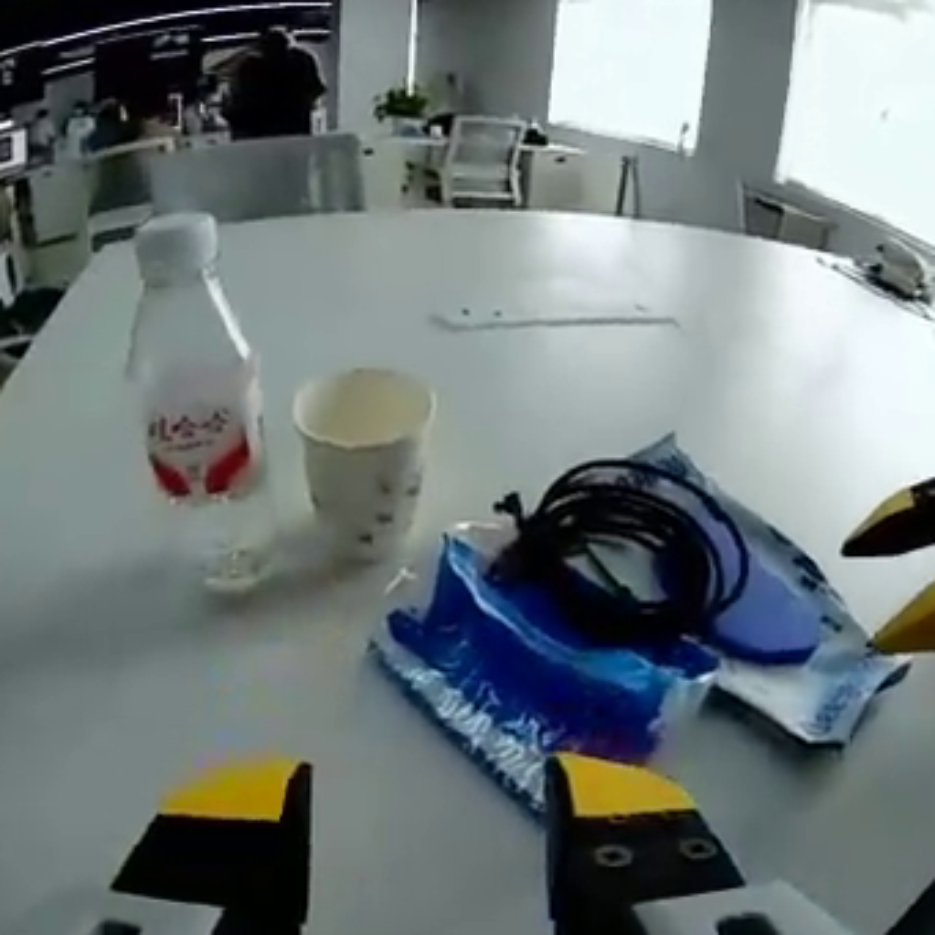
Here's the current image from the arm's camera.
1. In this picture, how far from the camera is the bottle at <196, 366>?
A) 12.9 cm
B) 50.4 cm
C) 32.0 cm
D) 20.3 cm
D
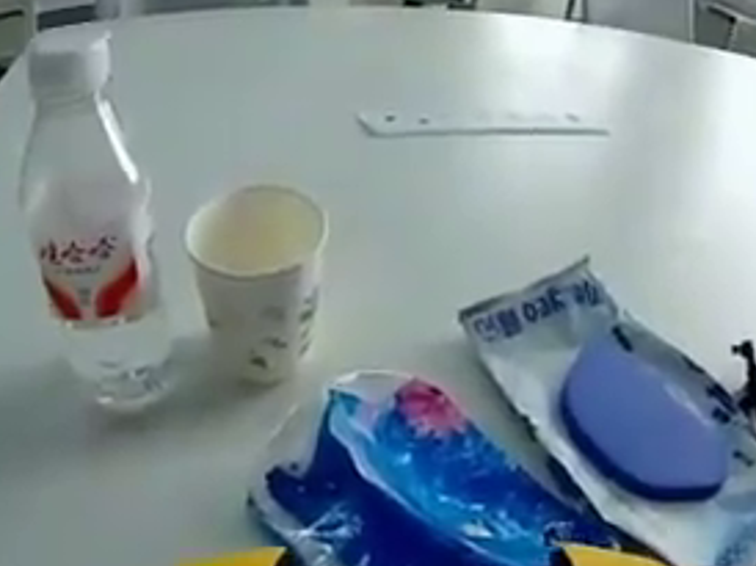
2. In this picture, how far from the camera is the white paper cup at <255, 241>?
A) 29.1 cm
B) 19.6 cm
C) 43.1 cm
A
